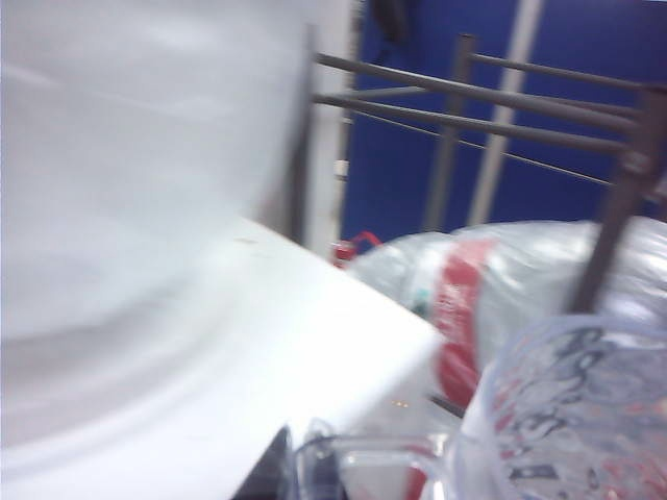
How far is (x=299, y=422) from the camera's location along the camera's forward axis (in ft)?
0.64

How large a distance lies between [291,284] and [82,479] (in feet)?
0.49

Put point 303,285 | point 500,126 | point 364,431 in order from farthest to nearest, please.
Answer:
point 500,126 > point 303,285 > point 364,431

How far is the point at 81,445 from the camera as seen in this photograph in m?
0.17

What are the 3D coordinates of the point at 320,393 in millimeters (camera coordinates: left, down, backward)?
(10, 63, -211)

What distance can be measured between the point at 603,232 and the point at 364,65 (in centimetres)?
24.5

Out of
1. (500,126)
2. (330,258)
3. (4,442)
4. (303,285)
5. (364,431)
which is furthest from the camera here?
(330,258)

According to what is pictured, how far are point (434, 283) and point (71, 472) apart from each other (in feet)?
1.45

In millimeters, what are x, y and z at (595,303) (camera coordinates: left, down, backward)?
(-192, 39, -360)

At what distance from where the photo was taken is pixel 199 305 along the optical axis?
0.23 metres

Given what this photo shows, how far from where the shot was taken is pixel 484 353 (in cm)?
48.3

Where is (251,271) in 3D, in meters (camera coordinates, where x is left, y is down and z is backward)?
(0.056, 0.012, -0.292)

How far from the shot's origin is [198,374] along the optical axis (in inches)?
8.12

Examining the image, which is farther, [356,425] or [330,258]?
[330,258]

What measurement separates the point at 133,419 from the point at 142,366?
2.0cm

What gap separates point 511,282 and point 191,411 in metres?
0.38

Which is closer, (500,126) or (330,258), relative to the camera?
(500,126)

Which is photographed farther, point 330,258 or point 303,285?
point 330,258

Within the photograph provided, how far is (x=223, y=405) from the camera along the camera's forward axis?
197mm

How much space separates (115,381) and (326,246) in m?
0.46

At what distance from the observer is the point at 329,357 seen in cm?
23.2

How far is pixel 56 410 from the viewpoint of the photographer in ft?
0.56

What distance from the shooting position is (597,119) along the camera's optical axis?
1.044ft
